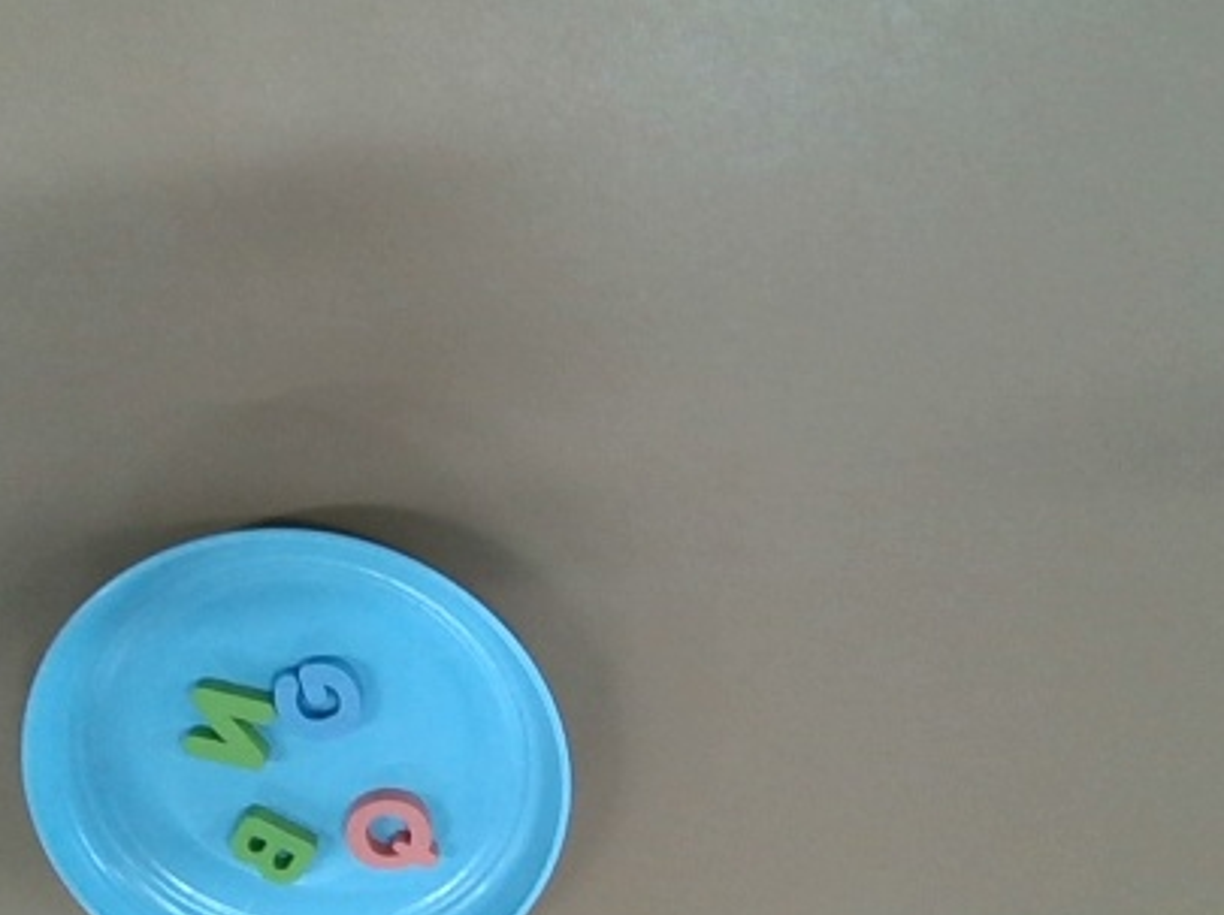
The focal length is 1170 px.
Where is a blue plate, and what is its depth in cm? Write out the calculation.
Location: (297, 756)
Endpoints: (25, 768), (569, 768)
Apparent span = 569 - 25 = 544 px
Actual span ≈ 19.7 cm
Depth = focal length × actual span / apparent span = 1170 × 19.7 / 544 = 42.4 cm
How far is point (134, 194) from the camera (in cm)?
37.7
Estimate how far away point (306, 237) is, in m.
0.379
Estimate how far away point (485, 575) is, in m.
0.419
